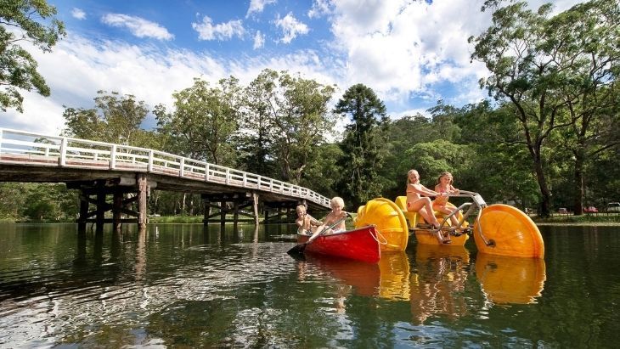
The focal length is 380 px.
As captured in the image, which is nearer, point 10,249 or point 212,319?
point 212,319

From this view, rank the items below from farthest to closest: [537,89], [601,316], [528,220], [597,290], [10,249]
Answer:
[537,89] > [10,249] > [528,220] > [597,290] > [601,316]

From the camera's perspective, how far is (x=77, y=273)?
744 centimetres

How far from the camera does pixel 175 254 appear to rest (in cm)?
1060

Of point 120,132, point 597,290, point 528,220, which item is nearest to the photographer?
point 597,290

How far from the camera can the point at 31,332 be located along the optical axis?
12.6ft

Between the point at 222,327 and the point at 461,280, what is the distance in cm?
400

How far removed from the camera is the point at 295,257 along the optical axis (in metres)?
9.56

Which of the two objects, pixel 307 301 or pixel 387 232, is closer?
pixel 307 301

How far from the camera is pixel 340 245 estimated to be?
873 cm

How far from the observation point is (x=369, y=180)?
4703 cm

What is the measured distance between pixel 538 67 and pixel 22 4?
108ft

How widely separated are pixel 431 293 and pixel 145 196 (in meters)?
16.6

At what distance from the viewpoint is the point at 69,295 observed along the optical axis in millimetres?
5516

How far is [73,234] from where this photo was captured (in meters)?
19.2

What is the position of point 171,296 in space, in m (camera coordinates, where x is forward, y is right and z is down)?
(5.33, -1.93, 1.71)

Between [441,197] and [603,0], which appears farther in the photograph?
[603,0]

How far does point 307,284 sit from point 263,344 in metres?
2.72

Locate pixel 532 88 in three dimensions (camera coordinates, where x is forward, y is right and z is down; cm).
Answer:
(2653, 1544, -597)

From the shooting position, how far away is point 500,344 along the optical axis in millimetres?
3348

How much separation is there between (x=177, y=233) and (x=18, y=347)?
57.8 ft

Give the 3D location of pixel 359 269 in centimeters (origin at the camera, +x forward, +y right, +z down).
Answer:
(743, 97, 185)

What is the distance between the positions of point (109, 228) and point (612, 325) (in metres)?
28.5
